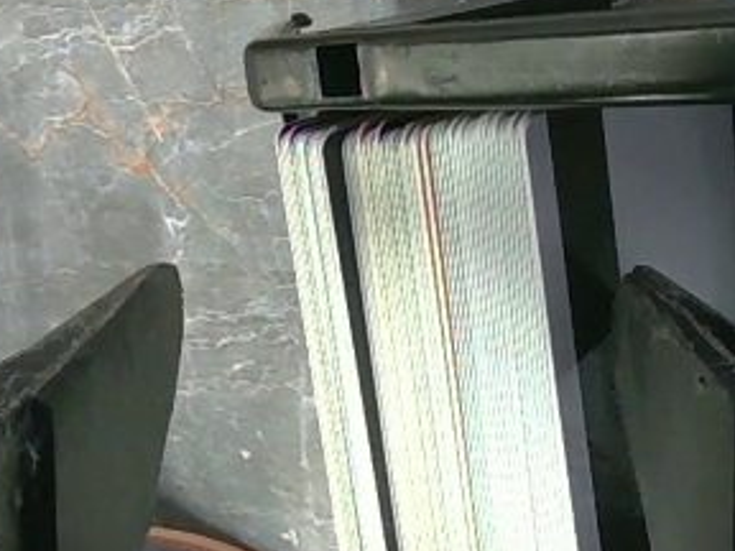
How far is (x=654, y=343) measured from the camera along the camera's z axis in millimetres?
125

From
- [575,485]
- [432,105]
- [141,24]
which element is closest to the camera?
[432,105]

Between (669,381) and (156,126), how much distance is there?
18.8cm

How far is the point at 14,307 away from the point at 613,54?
28.3 cm

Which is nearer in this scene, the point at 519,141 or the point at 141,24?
the point at 519,141

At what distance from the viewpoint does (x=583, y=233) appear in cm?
14.3

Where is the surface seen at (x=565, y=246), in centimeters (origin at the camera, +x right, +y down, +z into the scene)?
(2.8, -0.4, 14.1)

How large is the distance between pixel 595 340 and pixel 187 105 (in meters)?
0.150

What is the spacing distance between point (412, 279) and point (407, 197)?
0.013 meters

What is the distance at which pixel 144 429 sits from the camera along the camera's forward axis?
131 millimetres

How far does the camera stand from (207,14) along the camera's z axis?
0.247 meters

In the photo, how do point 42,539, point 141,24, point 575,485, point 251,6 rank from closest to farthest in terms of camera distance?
point 42,539 < point 575,485 < point 251,6 < point 141,24

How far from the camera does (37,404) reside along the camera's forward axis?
0.318 feet

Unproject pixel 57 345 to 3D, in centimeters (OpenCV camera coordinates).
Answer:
(-3.4, 0.8, 11.4)

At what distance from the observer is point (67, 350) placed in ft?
0.364

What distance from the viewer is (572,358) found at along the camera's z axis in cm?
14.6

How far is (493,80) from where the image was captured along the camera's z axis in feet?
0.394

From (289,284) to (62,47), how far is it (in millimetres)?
100

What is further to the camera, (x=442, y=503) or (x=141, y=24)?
(x=141, y=24)

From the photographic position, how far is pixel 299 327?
26.3cm

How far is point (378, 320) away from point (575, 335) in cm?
3.2

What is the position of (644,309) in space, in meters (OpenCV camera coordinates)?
(0.036, 0.004, 0.129)

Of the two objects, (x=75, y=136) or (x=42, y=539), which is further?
(x=75, y=136)
